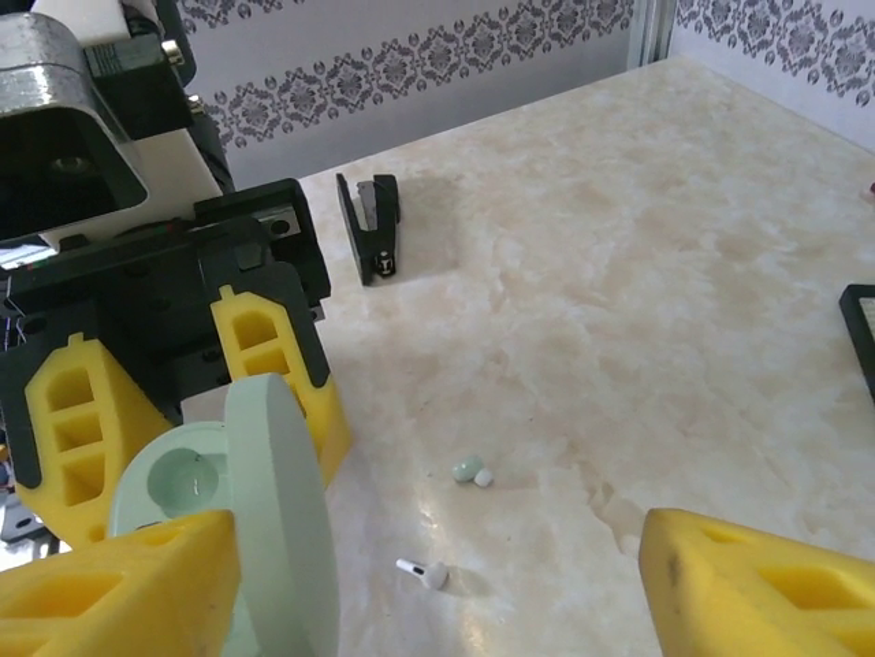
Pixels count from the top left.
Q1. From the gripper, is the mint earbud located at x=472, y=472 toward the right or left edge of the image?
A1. right

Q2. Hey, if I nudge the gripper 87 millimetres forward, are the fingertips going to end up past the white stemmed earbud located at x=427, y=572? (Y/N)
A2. N

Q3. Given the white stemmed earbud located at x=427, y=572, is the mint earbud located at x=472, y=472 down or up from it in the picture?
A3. up

